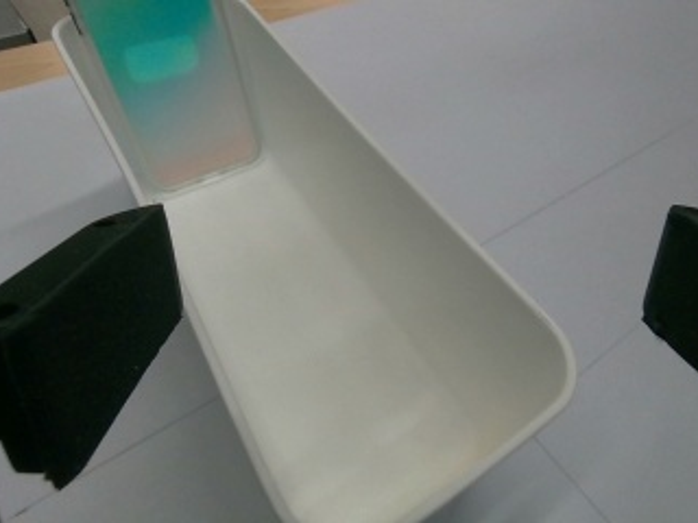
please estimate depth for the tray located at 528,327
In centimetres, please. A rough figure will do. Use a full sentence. From the lens, the tray located at 528,327 is about 15 centimeters away.
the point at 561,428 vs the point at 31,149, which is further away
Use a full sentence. Of the point at 561,428 and the point at 31,149, the camera is farther from the point at 31,149.
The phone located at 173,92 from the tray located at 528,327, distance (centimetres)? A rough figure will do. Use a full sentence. The straight-line distance between the phone located at 173,92 and the tray located at 528,327 is 24 centimeters.
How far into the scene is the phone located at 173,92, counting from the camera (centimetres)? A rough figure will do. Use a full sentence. The camera is separated from the phone located at 173,92 by 28 centimeters.
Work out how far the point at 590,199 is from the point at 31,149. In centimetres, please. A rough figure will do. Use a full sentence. A straight line from the point at 590,199 to the point at 31,149 would be 38 centimeters long.
